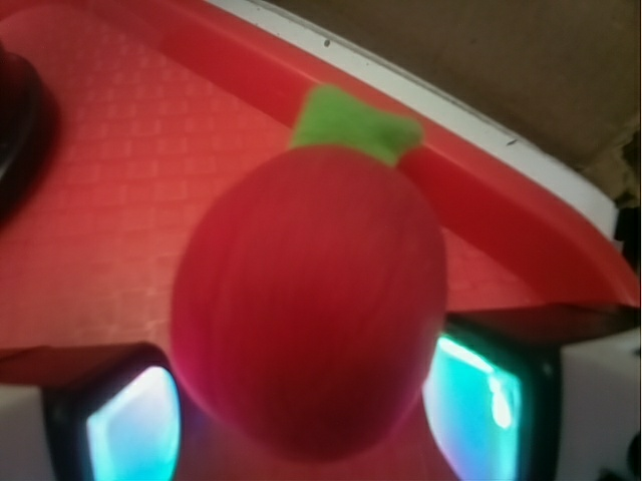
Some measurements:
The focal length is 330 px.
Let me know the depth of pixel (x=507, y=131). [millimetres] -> Pixel (x=507, y=131) sits 134 millimetres from the camera.
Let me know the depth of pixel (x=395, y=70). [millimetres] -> Pixel (x=395, y=70) sits 143 millimetres from the camera.
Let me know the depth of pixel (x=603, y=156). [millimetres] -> Pixel (x=603, y=156) sits 119 millimetres from the camera.
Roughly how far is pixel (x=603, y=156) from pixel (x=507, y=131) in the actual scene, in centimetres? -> The distance separating pixel (x=603, y=156) and pixel (x=507, y=131) is roughly 3.8 centimetres.
